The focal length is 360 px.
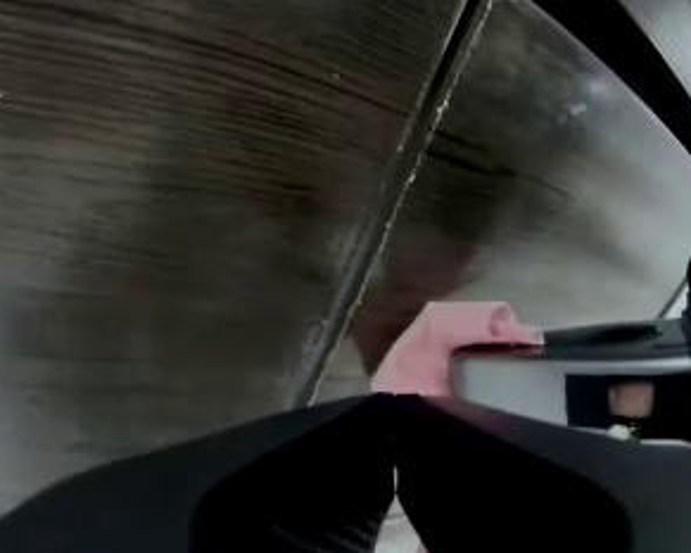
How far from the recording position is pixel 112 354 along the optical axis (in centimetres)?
14.5

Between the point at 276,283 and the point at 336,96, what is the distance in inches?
3.00

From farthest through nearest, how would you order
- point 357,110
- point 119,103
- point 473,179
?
point 473,179 → point 357,110 → point 119,103

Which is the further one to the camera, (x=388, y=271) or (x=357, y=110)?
(x=388, y=271)

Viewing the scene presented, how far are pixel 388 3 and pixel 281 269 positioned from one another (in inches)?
4.07

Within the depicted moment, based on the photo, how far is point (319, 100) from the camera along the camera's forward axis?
0.351 feet

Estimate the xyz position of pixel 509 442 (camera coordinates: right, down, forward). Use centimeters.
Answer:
(3.3, 3.6, 6.9)

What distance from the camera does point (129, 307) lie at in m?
0.133

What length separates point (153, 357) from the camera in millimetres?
151

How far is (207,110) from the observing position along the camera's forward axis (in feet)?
0.326

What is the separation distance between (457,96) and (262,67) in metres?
0.071

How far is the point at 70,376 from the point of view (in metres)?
0.145

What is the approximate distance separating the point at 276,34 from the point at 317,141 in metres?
0.037

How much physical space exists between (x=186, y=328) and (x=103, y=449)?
4.43 inches

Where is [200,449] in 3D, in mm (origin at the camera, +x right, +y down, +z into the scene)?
(-30, 37, 72)

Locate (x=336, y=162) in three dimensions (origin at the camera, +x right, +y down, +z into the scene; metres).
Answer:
(-0.004, -0.040, 0.122)

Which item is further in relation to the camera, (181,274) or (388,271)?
(388,271)

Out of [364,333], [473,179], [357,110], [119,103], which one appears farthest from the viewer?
[364,333]

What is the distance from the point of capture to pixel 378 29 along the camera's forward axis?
0.319 ft

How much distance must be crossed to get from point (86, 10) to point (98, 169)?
0.047 meters

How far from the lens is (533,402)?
0.409 ft

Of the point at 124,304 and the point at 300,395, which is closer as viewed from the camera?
the point at 124,304

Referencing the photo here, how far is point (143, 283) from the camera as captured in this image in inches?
5.07
